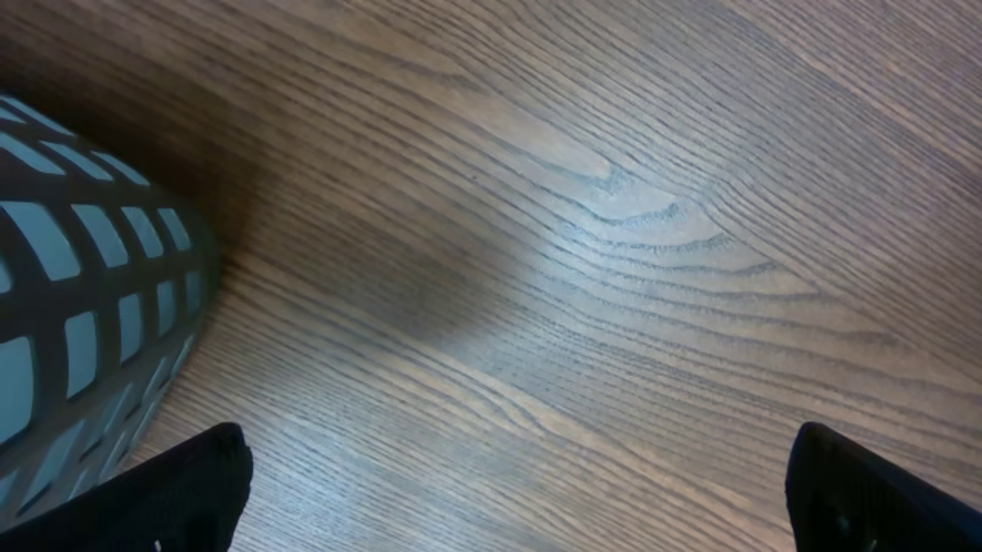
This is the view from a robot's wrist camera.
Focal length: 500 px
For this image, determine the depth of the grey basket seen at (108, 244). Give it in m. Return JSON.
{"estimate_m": 0.137}

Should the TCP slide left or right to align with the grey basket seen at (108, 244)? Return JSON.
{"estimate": "left"}

